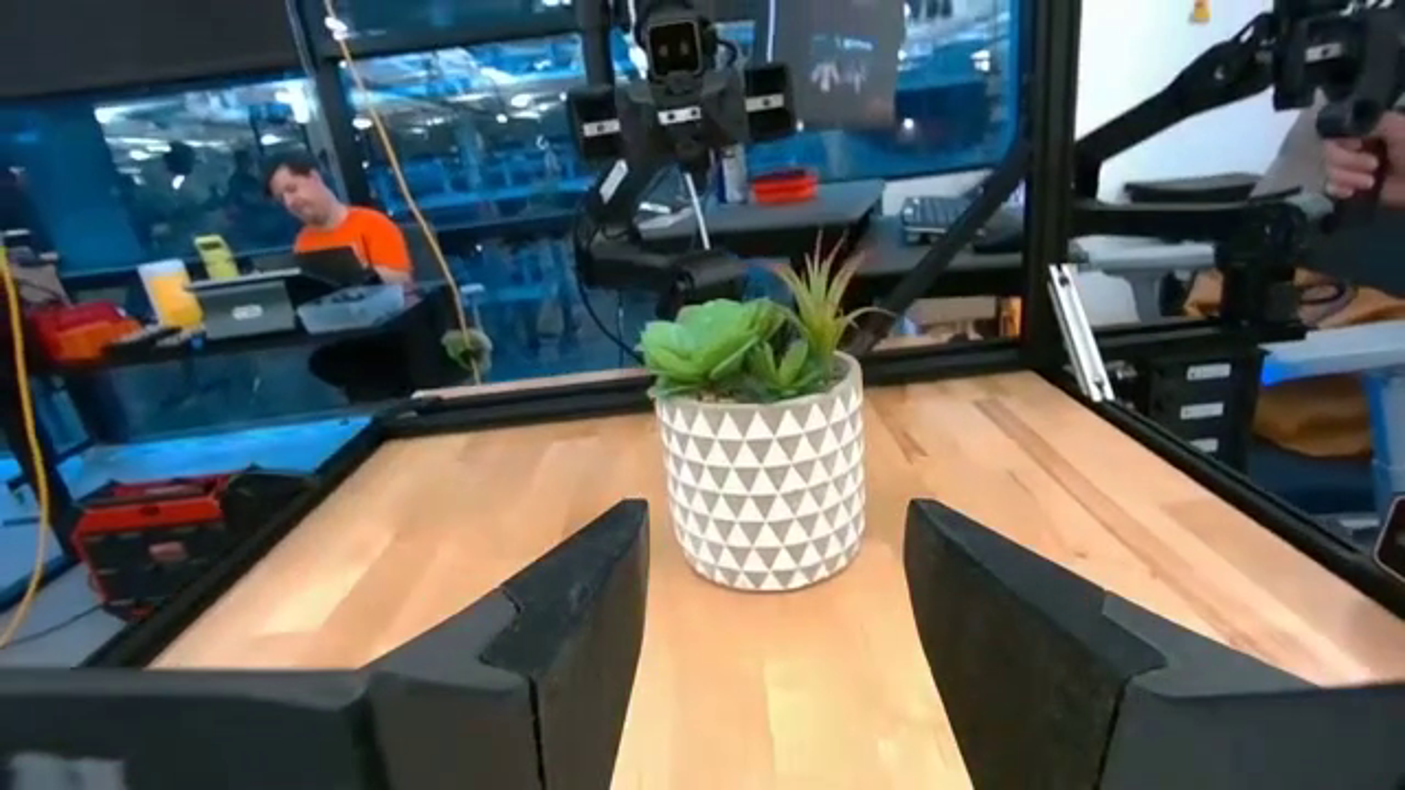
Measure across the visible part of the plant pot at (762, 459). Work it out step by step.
Actual span ≈ 12.6 cm
Opposite edges: (670, 493), (864, 466)
Span in pixels = √((864 − 670)² + (493 − 466)²) = 196 px
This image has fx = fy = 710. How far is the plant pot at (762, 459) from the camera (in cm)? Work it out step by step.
Distance from the camera = focal length × actual span / span in pixels = 710 × 12.6 / 196 = 45.6 cm
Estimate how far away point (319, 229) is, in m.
2.811
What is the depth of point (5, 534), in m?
2.906
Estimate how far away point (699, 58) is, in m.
0.576
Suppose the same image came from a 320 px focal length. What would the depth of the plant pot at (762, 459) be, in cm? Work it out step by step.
Distance from the camera = focal length × actual span / span in pixels = 320 × 12.6 / 196 = 20.6 cm
